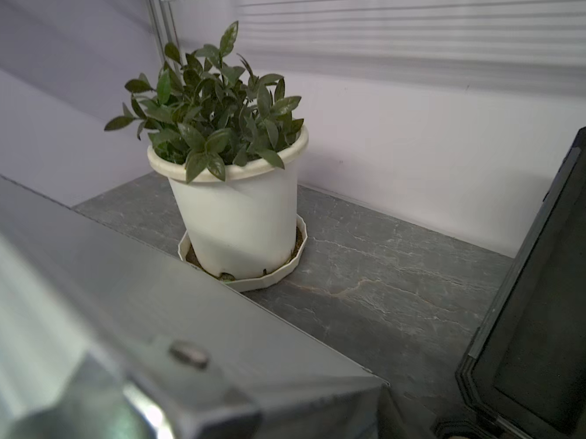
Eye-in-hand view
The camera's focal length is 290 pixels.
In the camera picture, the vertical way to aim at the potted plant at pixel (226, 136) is up.
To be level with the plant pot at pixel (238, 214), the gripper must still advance 19 cm.
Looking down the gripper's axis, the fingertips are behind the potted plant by 18 cm.
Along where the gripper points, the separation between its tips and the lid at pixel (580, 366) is 6 cm.
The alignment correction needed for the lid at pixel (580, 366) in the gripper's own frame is 17 cm to the right and 5 cm down.
